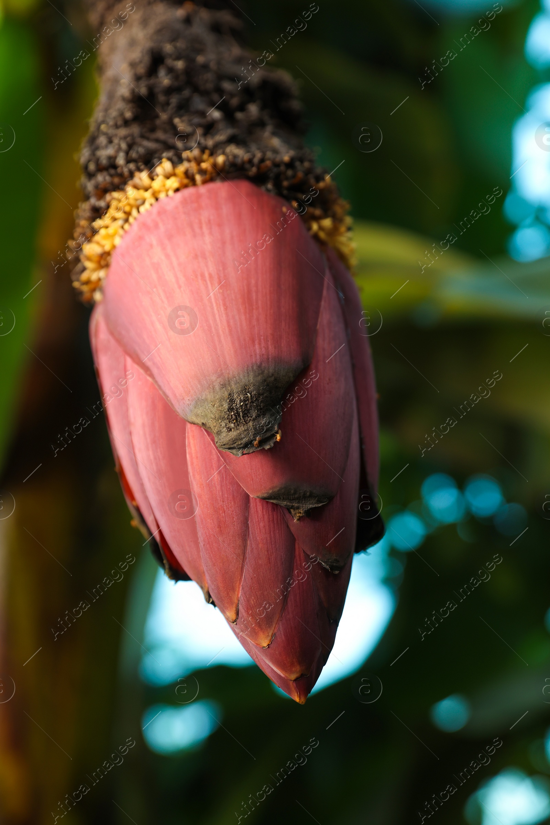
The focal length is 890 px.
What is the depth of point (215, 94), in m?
0.32
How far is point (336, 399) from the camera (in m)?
0.27
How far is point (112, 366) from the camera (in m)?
0.30
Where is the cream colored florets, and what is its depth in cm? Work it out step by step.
Location: (164, 189)
Opposite edges: (92, 224), (342, 201)
Size in pixels = √((342 − 92)² + (224 − 201)²) = 251 px
Physical size ≈ 8.5 cm
Distance from the camera = focal length × physical size ÷ size in pixels = 890 × 8.5 ÷ 251 = 30.1 cm
